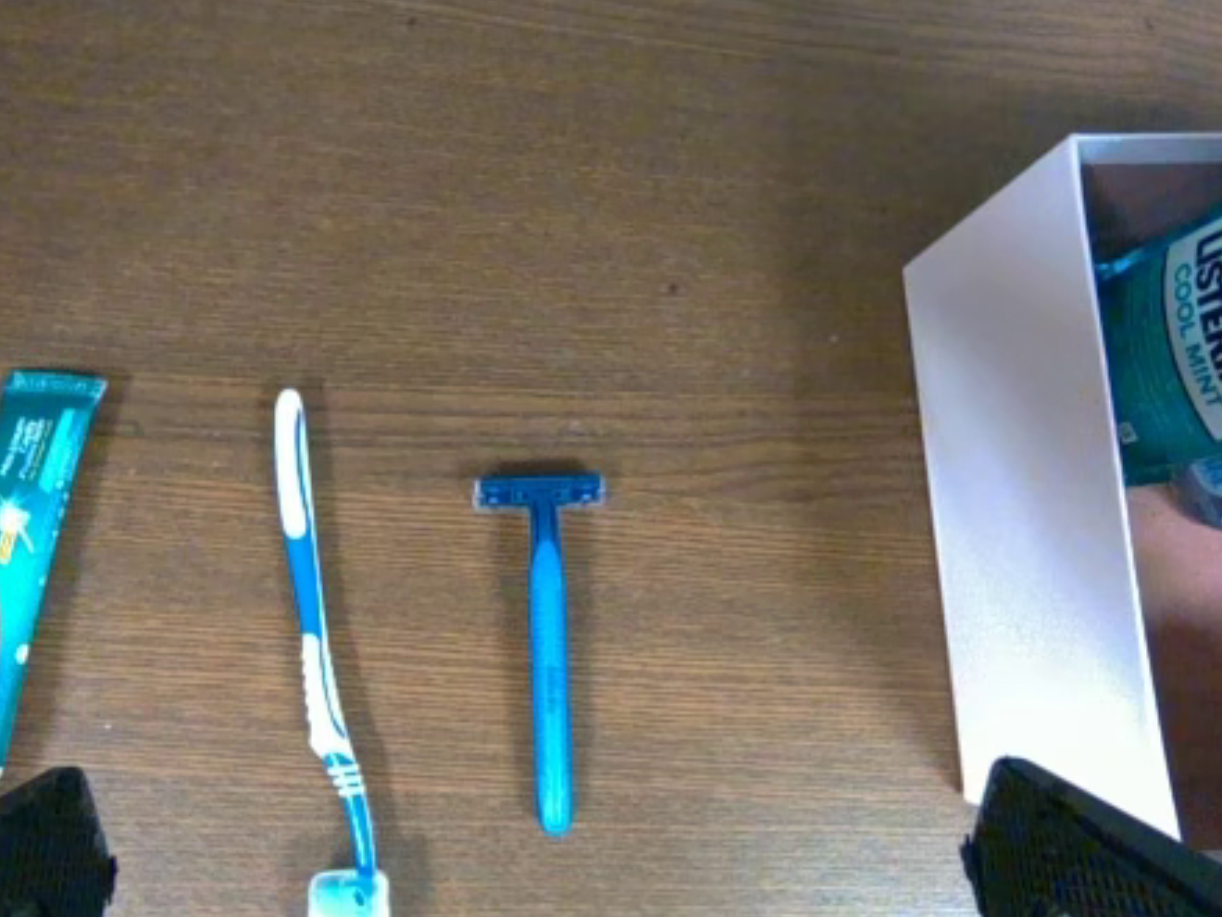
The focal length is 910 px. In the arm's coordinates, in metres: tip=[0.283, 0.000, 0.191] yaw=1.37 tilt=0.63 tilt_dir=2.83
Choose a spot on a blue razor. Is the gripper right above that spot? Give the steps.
Blue razor: pixel (540, 493)
Where the gripper would land: (491, 703)
Gap right in the picture ≈ 0.014 m
Gap up in the picture ≈ 0.068 m
Picture right, in the arm's axes = (cos(yaw), sin(yaw)) = (cos(1.37), sin(1.37)) = (0.199, 0.980)
Picture up, in the arm's axes = (-sin(yaw), cos(yaw)) = (-0.980, 0.199)
Move = gap right × picture right + gap up × picture up = 0.014 × (0.199, 0.980) + 0.068 × (-0.980, 0.199) = (-0.064, 0.027) m
Target = tip + move = (0.283, 0.000) + (-0.064, 0.027) = (0.219, 0.027) m
Distance to move = √((-0.064)² + 0.027²) = 0.069 m
Lined up (within 0.02 m)? 0.069 ≥ 0.02, so no
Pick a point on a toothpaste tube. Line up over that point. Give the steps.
Toothpaste tube: pixel (48, 398)
Where the gripper would land: (491, 703)
Gap right in the picture ≈ -0.144 m
Gap up in the picture ≈ 0.094 m
Picture right, in the arm's axes = (cos(yaw), sin(yaw)) = (cos(1.37), sin(1.37)) = (0.199, 0.980)
Picture up, in the arm's axes = (-sin(yaw), cos(yaw)) = (-0.980, 0.199)
Move = gap right × picture right + gap up × picture up = -0.144 × (0.199, 0.980) + 0.094 × (-0.980, 0.199) = (-0.121, -0.122) m
Target = tip + move = (0.283, 0.000) + (-0.121, -0.122) = (0.162, -0.122) m
Distance to move = √((-0.121)² + (-0.122)²) = 0.172 m
Lined up before moving (within 0.02 m)? 0.172 ≥ 0.02, so no
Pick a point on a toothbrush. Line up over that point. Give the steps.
Toothbrush: pixel (351, 893)
Where the gripper would land: (491, 703)
Gap right in the picture ≈ -0.042 m
Gap up in the picture ≈ -0.056 m
Picture right, in the arm's axes = (cos(yaw), sin(yaw)) = (cos(1.37), sin(1.37)) = (0.199, 0.980)
Picture up, in the arm's axes = (-sin(yaw), cos(yaw)) = (-0.980, 0.199)
Move = gap right × picture right + gap up × picture up = -0.042 × (0.199, 0.980) + (-0.056) × (-0.980, 0.199) = (0.047, -0.052) m
Target = tip + move = (0.283, 0.000) + (0.047, -0.052) = (0.330, -0.052) m
Distance to move = √(0.047² + (-0.052)²) = 0.070 m
Lined up before moving (within 0.02 m)? 0.070 ≥ 0.02, so no
